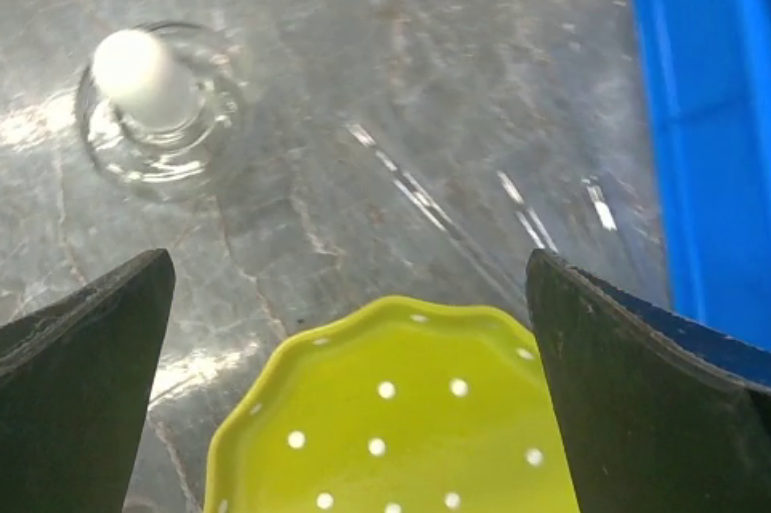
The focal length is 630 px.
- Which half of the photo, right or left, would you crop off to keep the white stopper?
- right
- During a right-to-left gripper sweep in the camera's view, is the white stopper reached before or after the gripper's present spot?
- after
